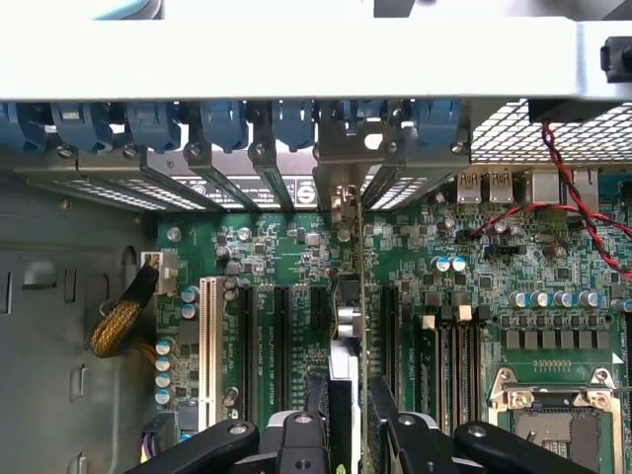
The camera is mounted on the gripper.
### Measure the motherboard located at 474,286 to the case located at 59,297, straight line. I need it in millimetres. No need to be exact.
209

### From this vantage point, how far off is the gpu located at 346,316? I need it in millimetres. No need to be exact.
166

### which one closer to camera, the surface at 152,94 or the case located at 59,297?
surface at 152,94

### distance camera the surface at 198,307
I need it in millimetres. No need to be exact.
222

